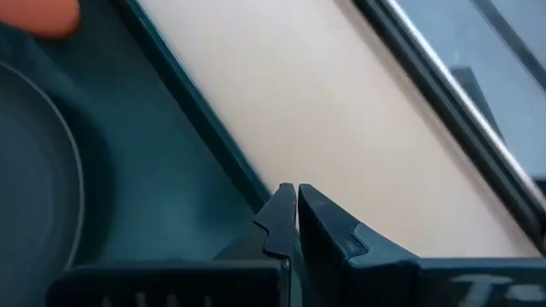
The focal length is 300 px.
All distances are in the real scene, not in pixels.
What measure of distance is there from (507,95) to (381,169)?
4.584 feet

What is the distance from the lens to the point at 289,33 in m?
0.289

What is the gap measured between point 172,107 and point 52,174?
115 mm

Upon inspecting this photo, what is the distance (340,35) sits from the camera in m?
0.295

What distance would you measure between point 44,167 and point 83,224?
0.059 metres

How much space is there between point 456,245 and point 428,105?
0.137 metres

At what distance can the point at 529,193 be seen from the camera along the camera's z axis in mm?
280

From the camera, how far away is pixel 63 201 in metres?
0.249

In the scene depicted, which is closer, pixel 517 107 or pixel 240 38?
pixel 240 38

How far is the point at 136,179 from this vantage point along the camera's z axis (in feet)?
0.858

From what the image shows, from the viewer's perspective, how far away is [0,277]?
0.778ft

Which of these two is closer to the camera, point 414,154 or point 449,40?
point 414,154

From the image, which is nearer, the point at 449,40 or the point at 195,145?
the point at 195,145

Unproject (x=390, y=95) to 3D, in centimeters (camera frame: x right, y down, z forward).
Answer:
(11.6, -5.7, 29.2)

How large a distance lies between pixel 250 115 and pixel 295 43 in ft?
0.279

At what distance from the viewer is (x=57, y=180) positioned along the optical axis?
0.251 m

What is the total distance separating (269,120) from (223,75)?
60 mm

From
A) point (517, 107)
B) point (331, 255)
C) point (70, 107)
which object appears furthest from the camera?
point (517, 107)

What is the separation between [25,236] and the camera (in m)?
0.243

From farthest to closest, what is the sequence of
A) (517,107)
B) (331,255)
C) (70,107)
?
(517,107), (70,107), (331,255)

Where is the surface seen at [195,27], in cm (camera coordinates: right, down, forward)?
(-7.3, -11.9, 27.9)

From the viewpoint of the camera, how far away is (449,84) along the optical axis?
0.944 ft

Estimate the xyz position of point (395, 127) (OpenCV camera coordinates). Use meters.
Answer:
(0.119, -0.025, 0.288)
